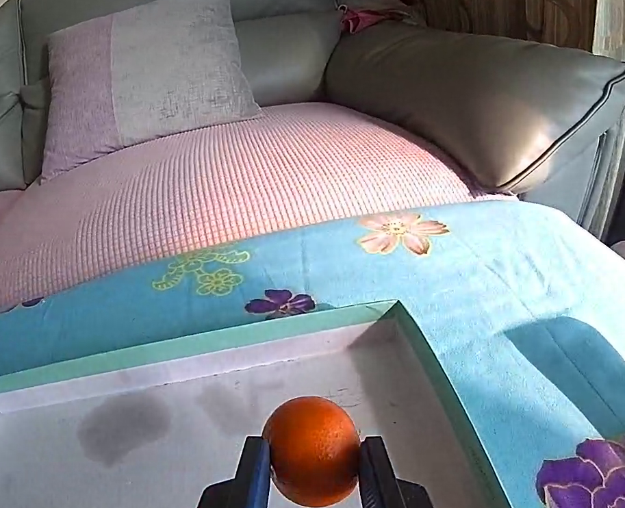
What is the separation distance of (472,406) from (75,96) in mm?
765

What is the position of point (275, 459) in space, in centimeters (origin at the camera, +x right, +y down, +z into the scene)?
(-1.1, 5.8, 10.9)

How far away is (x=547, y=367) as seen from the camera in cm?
21.9

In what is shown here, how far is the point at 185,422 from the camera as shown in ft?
0.689

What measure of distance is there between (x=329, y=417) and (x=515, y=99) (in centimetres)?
48.8

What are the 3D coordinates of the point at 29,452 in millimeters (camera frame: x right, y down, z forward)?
(-176, 111, 192)

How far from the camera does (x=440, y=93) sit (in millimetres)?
557

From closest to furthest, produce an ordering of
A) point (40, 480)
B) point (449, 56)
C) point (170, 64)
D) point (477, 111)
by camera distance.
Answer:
point (40, 480) → point (477, 111) → point (449, 56) → point (170, 64)

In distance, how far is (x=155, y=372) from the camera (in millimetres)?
231

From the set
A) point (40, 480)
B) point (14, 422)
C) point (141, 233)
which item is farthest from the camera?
point (141, 233)

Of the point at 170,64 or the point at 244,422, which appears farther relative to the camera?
the point at 170,64

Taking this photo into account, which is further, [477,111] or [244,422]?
[477,111]

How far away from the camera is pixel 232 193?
1.471 ft

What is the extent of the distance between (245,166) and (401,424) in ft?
1.233

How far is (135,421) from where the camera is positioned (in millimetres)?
212

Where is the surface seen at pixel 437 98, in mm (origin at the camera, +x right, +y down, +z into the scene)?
(175, -230, 559)

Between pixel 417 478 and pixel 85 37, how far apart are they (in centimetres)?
88.8

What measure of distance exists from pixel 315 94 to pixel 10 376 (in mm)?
818

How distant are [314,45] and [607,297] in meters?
0.806

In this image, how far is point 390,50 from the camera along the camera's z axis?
0.727 meters

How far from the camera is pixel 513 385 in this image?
211 mm

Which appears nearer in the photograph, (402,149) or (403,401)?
(403,401)

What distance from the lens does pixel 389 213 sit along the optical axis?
393 millimetres
